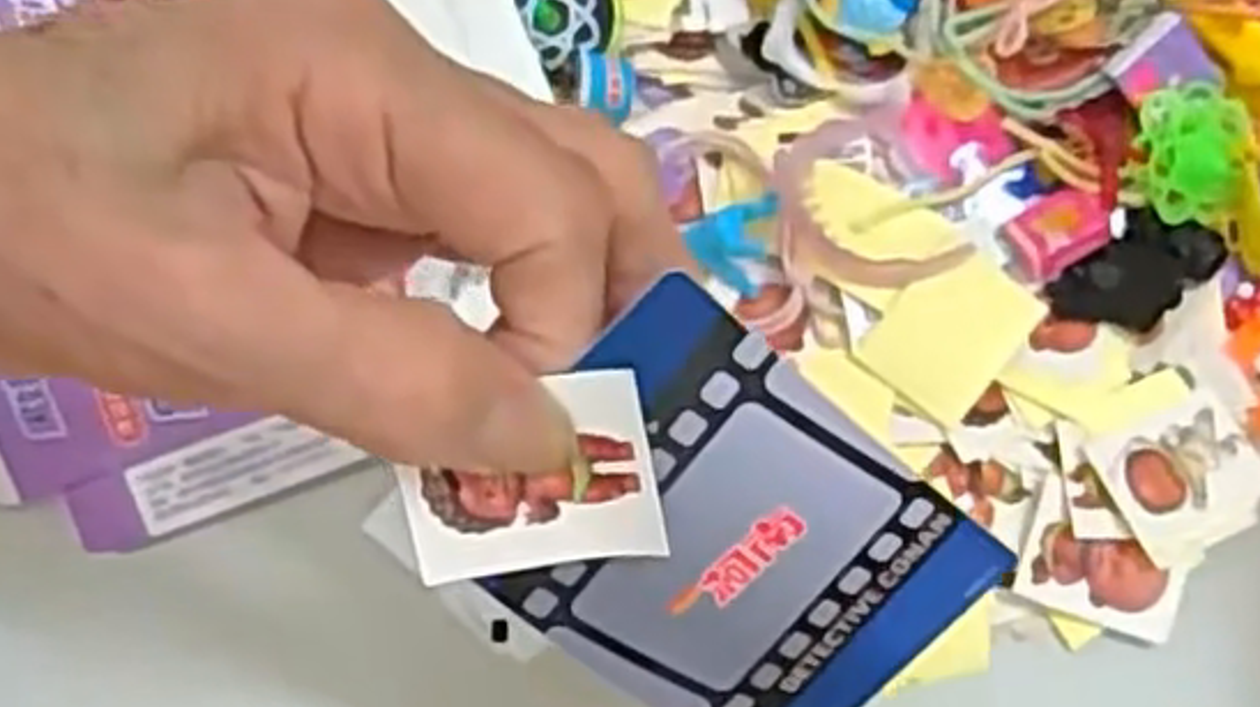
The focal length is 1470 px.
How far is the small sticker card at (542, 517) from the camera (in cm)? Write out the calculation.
Edge pixels: (397, 494), (653, 459)
Physical span ≈ 4.0 cm
Span in the image = √((653 - 397)² + (494 - 459)²) = 258 px
Depth = focal length × physical span / span in the image = 1470 × 4.0 / 258 = 22.8 cm
